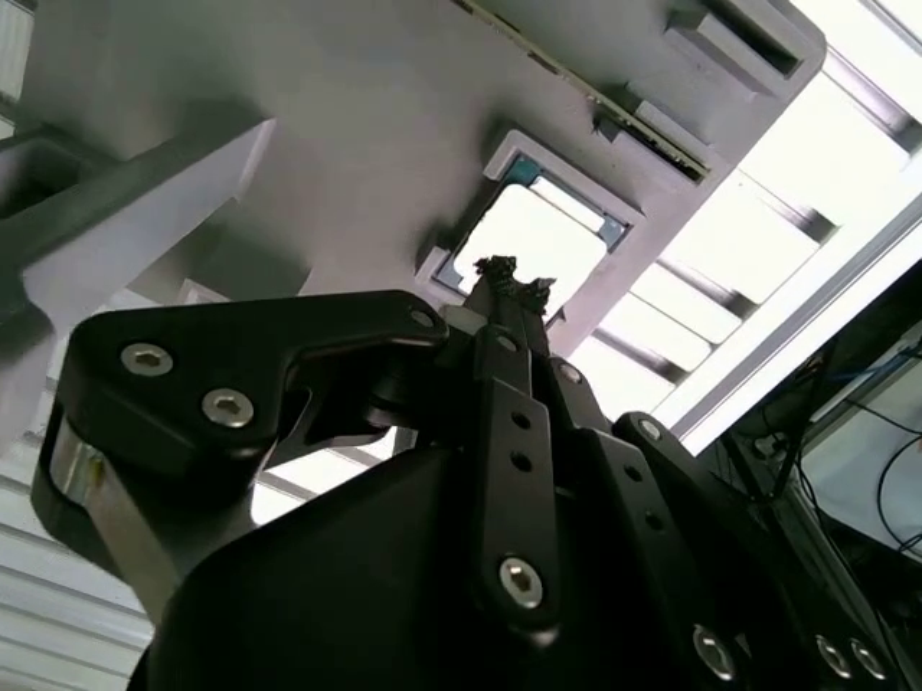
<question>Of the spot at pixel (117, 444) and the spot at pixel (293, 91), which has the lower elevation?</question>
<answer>The spot at pixel (293, 91).</answer>
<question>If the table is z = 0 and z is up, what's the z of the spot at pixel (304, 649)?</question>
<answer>About 173 millimeters.</answer>
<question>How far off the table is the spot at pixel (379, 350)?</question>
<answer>About 115 millimeters.</answer>
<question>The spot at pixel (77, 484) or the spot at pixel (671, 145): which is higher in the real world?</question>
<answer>The spot at pixel (77, 484).</answer>
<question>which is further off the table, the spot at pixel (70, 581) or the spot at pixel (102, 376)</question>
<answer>The spot at pixel (102, 376).</answer>
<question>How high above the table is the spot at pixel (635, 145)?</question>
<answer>About 27 millimeters.</answer>
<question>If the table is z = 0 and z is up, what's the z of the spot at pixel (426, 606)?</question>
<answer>About 165 millimeters.</answer>
